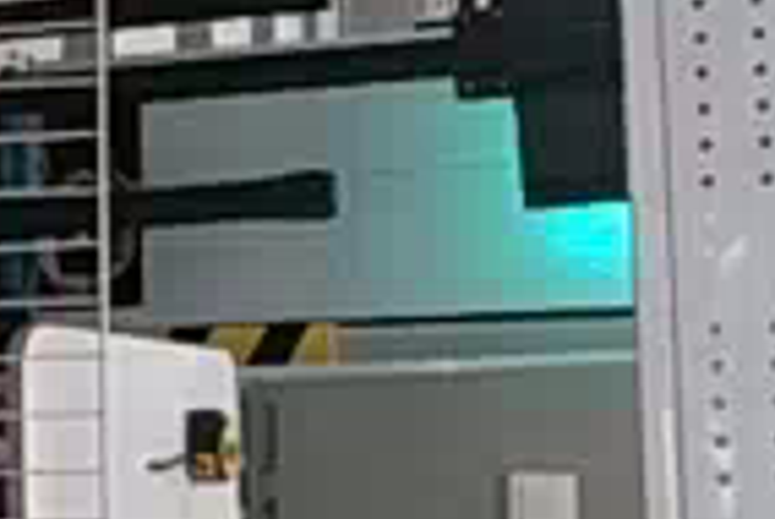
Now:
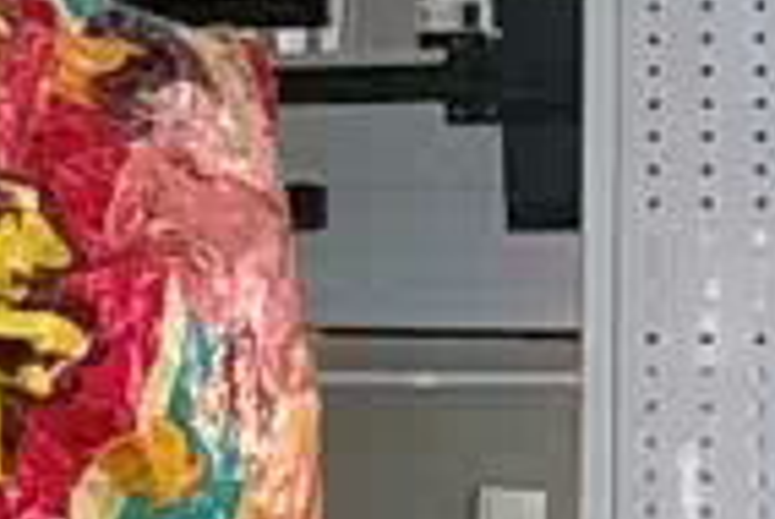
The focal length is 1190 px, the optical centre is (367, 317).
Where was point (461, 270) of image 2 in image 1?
[479, 251]
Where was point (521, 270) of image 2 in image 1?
[542, 248]
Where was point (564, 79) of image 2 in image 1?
[577, 48]
